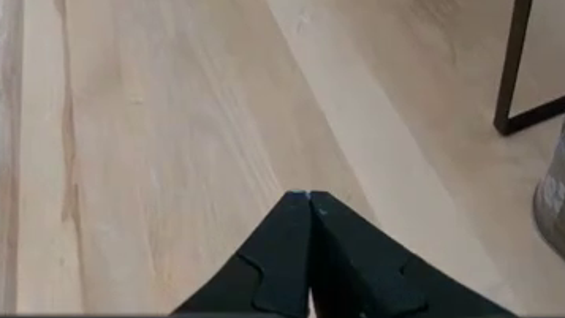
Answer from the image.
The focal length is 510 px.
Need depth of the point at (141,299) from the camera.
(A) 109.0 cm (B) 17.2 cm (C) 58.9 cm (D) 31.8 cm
(D) 31.8 cm

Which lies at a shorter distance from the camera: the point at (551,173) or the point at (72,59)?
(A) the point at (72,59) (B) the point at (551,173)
(B) the point at (551,173)

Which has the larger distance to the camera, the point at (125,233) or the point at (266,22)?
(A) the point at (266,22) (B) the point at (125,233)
(A) the point at (266,22)

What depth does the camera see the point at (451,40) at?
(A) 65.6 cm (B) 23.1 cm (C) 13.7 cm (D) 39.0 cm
(D) 39.0 cm

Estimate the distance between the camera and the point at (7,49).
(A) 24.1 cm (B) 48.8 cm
(B) 48.8 cm

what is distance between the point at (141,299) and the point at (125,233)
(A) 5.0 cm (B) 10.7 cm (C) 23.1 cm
(A) 5.0 cm

